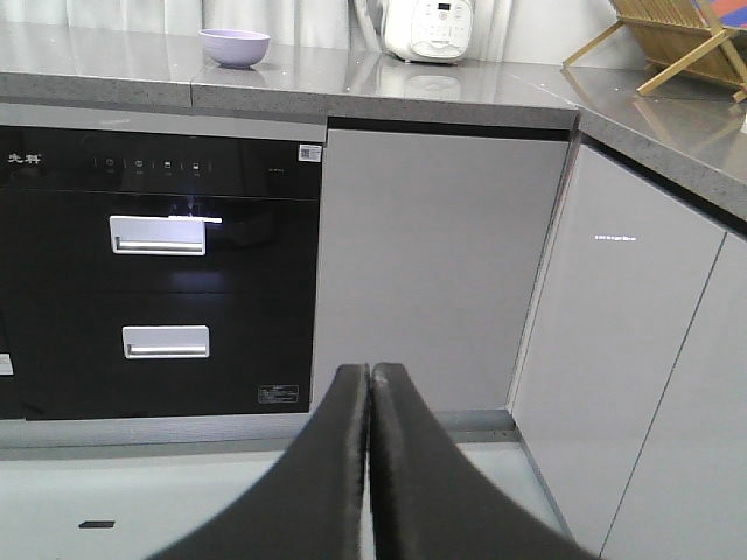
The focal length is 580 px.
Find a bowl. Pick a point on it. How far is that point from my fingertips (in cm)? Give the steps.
Where the fingertips would meet: pixel (374, 407), depth ≈ 12.0 cm
Bowl: pixel (235, 47), depth ≈ 108.4 cm
Forward = object depth - fingertip depth = 108.4 - 12.0 = 96.4 cm
Right of the fingertips ≈ -25.6 cm
Down from the fingertips ≈ -42.8 cm
Distance = √(forward² + right² + down²) = √(96.4² + (-25.6)² + (-42.8)²) = 108.5 cm
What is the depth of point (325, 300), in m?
1.200
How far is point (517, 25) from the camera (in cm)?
161.0
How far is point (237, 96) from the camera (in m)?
0.978
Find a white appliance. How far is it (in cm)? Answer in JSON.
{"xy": [424, 29], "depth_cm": 137.8}
